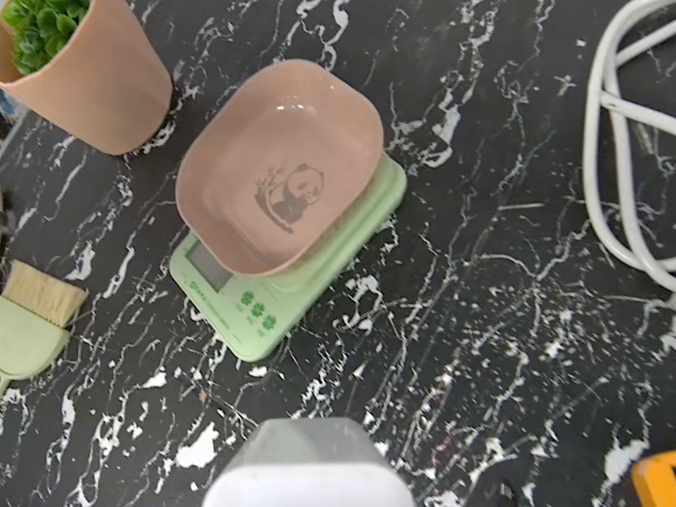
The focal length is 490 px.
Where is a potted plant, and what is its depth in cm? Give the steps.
Location: (69, 56)
Endpoints: (3, 90), (134, 15)
Span in the image = √((134 − 3)² + (90 − 15)²) = 151 px
Actual span ≈ 12.9 cm
Distance = focal length × actual span ÷ span in the image = 490 × 12.9 ÷ 151 = 41.9 cm
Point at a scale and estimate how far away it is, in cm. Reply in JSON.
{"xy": [251, 307], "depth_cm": 38.6}
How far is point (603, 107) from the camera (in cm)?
34.3
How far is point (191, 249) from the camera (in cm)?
42.8
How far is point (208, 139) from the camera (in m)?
0.389
